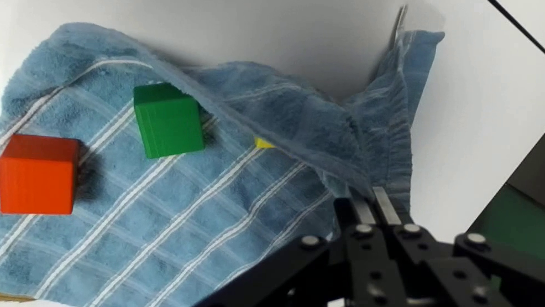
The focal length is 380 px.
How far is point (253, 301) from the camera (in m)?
0.09
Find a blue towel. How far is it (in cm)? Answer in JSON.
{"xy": [180, 217], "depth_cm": 41.5}
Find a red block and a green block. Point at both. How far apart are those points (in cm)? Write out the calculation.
Red block: at (38, 162), depth ≈ 29.3 cm
Green block: at (166, 108), depth ≈ 31.8 cm
Offset across the image ≈ 10.1 cm
Depth offset = 31.8 - 29.3 = 2.5 cm
Straight-line distance = sqrt(offset across the image^2 + depth offset^2) = sqrt(10.1^2 + 2.5^2) = 10.4 cm
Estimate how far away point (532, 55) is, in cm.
47.3
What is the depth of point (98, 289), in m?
0.42
